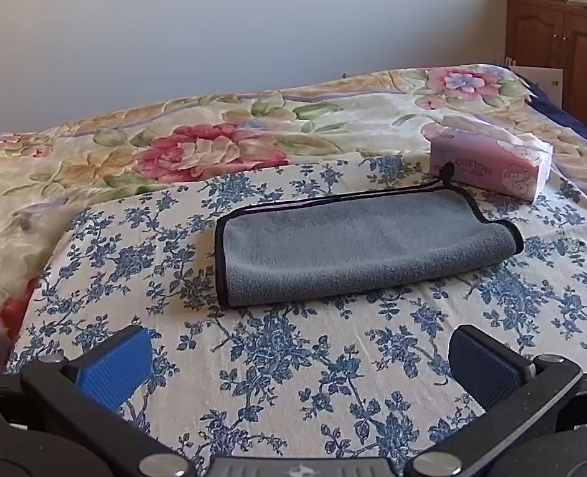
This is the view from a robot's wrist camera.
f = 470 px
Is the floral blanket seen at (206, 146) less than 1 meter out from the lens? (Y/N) Y
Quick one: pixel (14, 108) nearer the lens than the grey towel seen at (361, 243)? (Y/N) N
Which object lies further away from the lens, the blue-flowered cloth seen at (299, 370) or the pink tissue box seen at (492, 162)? pink tissue box
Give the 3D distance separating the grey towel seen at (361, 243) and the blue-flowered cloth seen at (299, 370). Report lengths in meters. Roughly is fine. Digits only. 0.17
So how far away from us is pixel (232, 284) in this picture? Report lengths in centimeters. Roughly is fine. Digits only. 40
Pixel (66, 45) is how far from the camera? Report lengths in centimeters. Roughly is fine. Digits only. 152
